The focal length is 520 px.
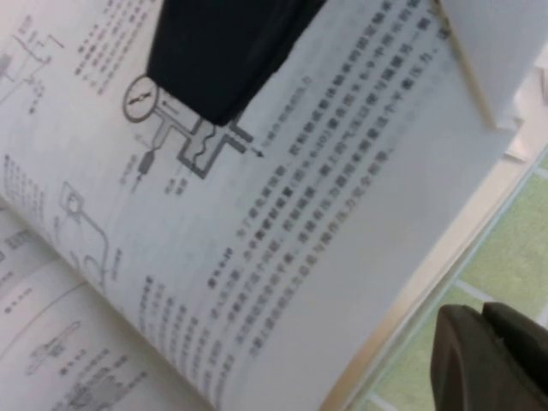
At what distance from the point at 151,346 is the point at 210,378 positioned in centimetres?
3.0

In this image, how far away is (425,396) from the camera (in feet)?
0.610

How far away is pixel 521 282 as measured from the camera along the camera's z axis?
18.8 centimetres

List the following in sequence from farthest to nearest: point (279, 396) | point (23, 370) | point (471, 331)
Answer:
1. point (23, 370)
2. point (279, 396)
3. point (471, 331)

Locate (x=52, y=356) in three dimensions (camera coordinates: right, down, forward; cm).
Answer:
(-8.6, 5.7, 20.6)

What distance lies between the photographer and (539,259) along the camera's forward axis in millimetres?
189

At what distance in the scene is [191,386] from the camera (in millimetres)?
188

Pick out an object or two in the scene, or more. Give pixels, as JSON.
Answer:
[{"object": "gauge diagram", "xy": [141, 98]}]

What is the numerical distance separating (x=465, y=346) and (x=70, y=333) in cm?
16.5

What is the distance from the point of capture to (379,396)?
190mm

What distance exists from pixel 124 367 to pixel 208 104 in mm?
118

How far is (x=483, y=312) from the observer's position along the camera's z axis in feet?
0.348

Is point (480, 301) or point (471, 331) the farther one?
point (480, 301)

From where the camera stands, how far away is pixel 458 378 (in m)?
0.093

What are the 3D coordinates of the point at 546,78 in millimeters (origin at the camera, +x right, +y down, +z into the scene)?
(108, -53, 205)

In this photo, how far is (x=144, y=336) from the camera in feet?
0.641

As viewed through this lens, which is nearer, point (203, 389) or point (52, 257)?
point (203, 389)

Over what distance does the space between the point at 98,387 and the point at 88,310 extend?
32 millimetres
